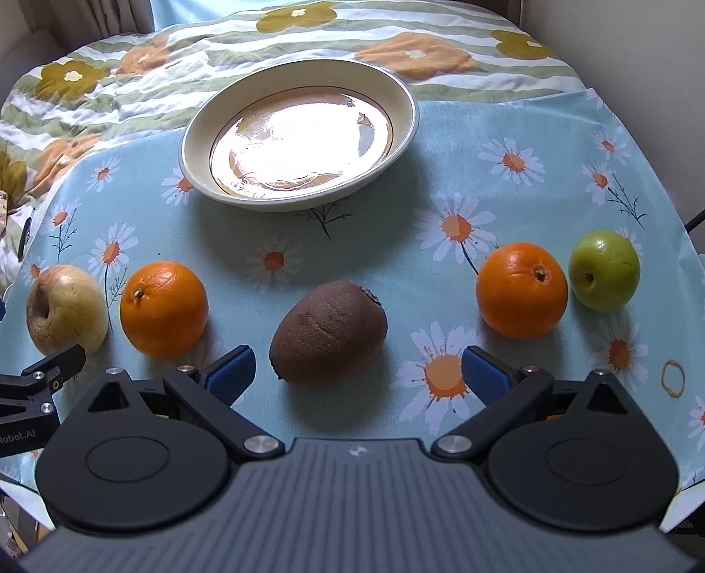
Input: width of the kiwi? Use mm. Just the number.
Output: 46
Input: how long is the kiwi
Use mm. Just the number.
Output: 66
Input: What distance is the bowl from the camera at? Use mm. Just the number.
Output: 266
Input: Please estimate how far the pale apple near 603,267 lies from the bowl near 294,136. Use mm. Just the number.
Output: 257
